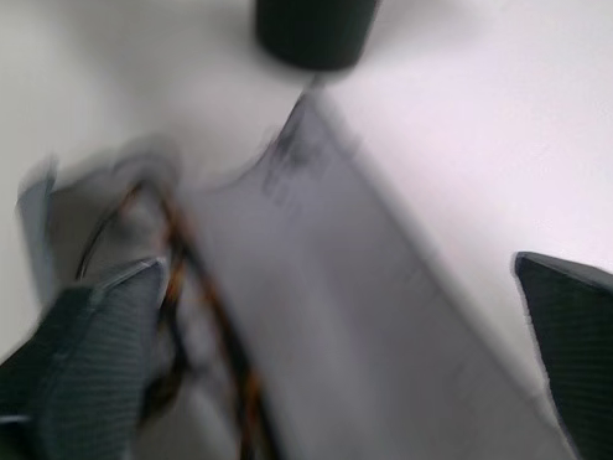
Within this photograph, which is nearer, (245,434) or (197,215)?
(245,434)

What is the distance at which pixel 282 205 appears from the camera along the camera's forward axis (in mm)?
185

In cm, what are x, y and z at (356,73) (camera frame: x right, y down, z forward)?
(2.4, -7.6, 24.1)

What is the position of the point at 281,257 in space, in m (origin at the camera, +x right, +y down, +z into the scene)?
(-0.009, 0.010, 0.173)

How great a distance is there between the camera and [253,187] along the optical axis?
0.188 metres

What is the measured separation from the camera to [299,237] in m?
0.177

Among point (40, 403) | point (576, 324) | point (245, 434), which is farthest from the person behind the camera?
point (245, 434)

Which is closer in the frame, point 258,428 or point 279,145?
point 258,428

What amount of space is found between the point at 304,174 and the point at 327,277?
1.82 inches

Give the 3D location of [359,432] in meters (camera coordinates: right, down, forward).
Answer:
(0.015, 0.059, 0.142)

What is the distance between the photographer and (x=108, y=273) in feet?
0.267

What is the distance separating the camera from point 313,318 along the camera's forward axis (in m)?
0.161

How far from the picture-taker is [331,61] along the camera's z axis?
238 mm

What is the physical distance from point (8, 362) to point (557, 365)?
86 mm

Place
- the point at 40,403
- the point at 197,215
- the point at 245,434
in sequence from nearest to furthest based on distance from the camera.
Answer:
1. the point at 40,403
2. the point at 245,434
3. the point at 197,215

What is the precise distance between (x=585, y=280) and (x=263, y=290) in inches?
4.14

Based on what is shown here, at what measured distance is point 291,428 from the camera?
0.142 metres

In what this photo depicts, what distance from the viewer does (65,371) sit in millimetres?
60

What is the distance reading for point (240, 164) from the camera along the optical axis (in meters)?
0.194

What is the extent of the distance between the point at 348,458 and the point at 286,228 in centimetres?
7.9

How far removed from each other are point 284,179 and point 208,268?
0.048 m

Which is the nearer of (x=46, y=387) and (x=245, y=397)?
(x=46, y=387)

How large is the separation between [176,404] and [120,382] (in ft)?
0.237
